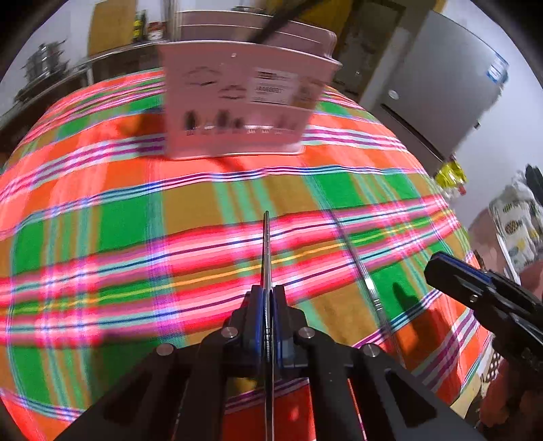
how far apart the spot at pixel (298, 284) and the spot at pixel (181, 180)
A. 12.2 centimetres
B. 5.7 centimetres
A. 12.2 centimetres
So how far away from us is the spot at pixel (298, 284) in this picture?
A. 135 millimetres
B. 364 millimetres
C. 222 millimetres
A. 135 millimetres
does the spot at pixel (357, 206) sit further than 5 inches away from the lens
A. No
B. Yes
B. Yes
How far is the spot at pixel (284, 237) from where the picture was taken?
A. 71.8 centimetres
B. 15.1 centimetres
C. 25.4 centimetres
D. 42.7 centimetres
B. 15.1 centimetres
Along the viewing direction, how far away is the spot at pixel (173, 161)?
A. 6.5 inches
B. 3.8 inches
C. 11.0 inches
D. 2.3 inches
A. 6.5 inches
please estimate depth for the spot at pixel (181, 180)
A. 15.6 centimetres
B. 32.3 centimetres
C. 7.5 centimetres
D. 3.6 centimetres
A. 15.6 centimetres
